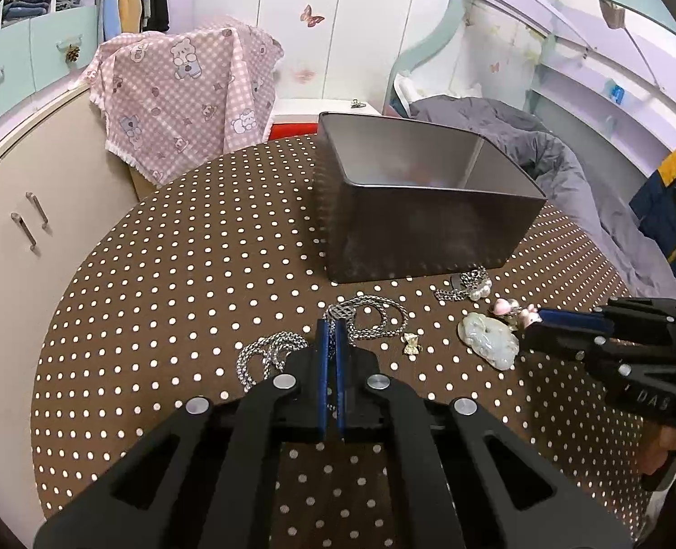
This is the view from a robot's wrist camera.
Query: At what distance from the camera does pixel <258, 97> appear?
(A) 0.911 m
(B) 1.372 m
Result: (A) 0.911 m
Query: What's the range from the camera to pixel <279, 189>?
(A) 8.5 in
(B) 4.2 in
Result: (A) 8.5 in
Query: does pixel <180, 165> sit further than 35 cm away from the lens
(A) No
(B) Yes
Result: (B) Yes
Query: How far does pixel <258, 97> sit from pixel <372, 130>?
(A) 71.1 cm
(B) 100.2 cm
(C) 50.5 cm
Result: (B) 100.2 cm
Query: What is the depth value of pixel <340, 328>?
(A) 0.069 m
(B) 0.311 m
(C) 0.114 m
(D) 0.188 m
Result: (C) 0.114 m
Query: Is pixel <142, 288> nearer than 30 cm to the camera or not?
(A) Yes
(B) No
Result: (A) Yes
